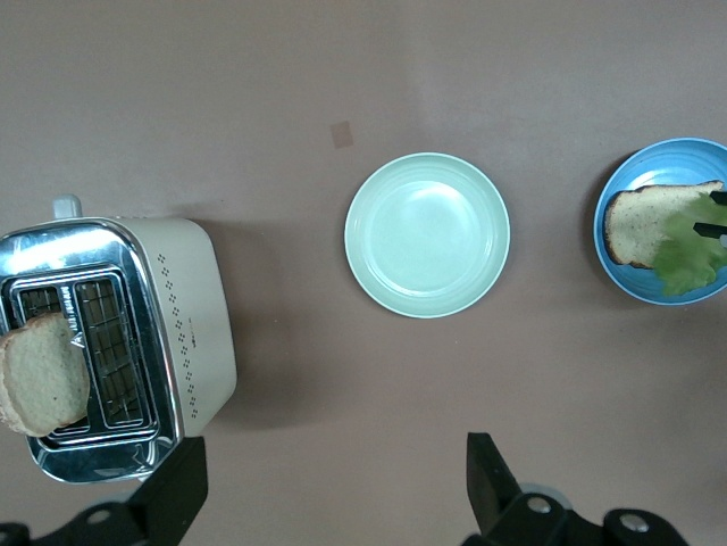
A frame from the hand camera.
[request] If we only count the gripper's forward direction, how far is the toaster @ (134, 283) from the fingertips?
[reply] 22.8 centimeters.
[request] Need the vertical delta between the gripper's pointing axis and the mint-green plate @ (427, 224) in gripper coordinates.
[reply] 9.4 centimeters up.
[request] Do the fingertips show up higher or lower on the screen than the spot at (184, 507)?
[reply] Higher.
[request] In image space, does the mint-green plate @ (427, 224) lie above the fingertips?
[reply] Yes.
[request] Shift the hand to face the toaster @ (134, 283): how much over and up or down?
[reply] 19.7 centimeters left, then 3.7 centimeters up.
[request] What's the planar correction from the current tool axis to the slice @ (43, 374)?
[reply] 27.7 centimeters left, then 4.3 centimeters down.
